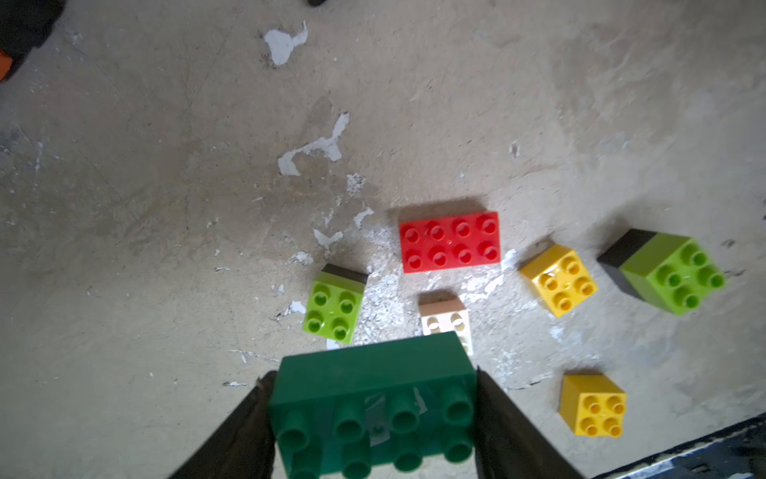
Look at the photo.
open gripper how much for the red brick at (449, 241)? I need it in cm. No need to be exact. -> I'd say 3 cm.
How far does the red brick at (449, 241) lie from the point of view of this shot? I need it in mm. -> Depth: 174 mm.
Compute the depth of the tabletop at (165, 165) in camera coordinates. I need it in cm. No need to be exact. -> Maybe 19 cm.
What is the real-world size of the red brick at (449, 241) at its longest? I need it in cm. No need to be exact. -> 6 cm or so.
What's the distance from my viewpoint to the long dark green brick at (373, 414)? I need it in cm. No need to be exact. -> The long dark green brick at (373, 414) sits about 8 cm away.
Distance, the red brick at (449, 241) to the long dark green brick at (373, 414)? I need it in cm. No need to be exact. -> Close to 12 cm.
